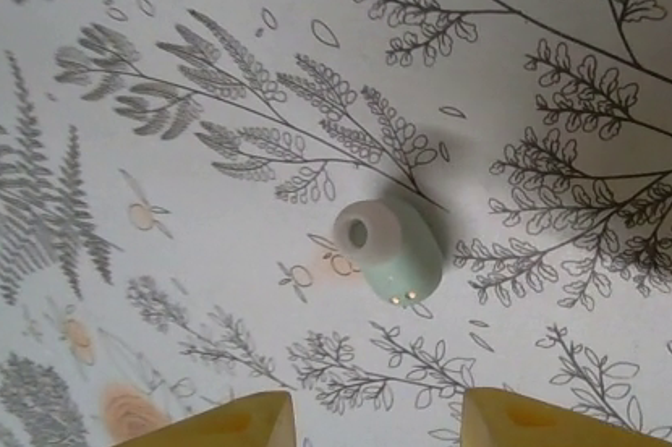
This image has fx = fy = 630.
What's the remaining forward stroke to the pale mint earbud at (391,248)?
Close to 3.0 centimetres.

